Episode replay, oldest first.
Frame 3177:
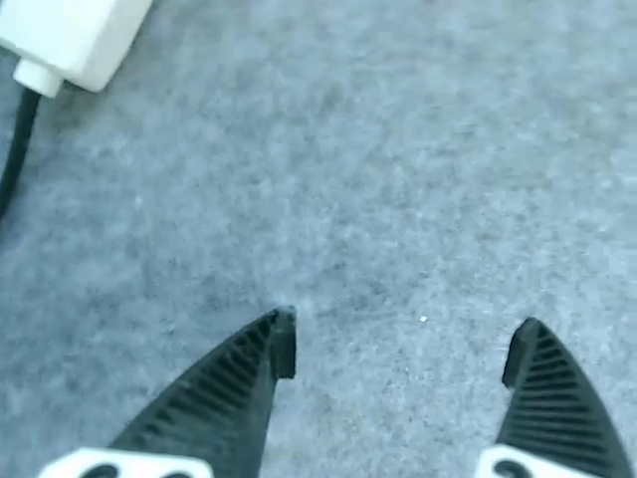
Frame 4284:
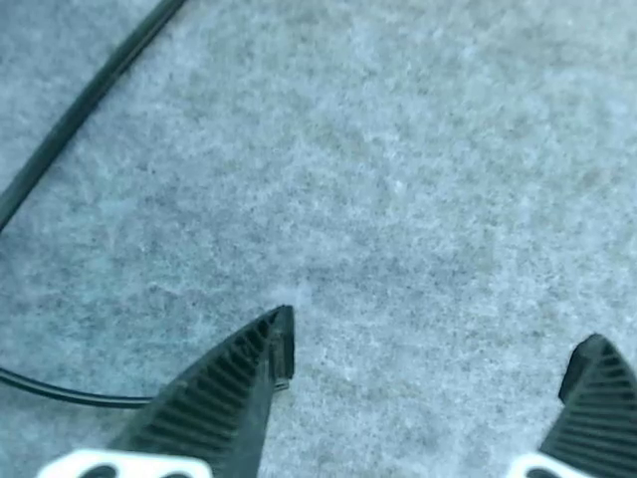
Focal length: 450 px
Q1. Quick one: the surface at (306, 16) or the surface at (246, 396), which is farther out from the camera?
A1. The surface at (306, 16).

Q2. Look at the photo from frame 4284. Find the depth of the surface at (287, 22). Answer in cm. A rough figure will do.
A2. 15 cm.

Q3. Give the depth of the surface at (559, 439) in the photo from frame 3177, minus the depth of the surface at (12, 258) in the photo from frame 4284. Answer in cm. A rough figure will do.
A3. -5 cm.

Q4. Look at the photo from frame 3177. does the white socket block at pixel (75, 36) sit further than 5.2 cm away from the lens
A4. Yes.

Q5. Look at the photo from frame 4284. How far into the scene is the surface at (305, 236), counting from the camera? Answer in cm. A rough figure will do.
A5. 14 cm.

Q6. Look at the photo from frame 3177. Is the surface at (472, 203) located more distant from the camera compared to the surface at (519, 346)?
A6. Yes.

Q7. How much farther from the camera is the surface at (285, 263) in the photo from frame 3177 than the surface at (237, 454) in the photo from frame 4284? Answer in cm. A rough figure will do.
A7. 6 cm.

